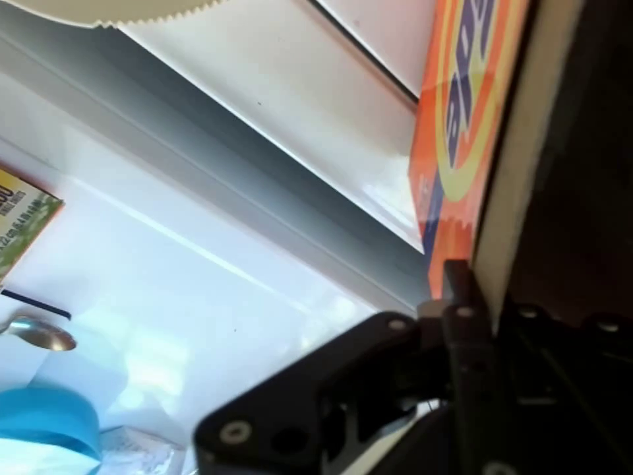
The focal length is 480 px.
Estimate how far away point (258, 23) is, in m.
0.28
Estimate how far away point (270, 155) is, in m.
0.46
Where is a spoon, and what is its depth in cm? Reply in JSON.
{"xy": [39, 332], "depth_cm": 37.9}
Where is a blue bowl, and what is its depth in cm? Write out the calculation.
Location: (33, 414)
Edges: (30, 441), (41, 387)
Size in the image = √((41 - 30)² + (441 - 387)²) = 55 px
Physical size ≈ 4.5 cm
Distance = focal length · physical size / size in the image = 480 · 4.5 / 55 = 39.3 cm
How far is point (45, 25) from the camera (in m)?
0.31
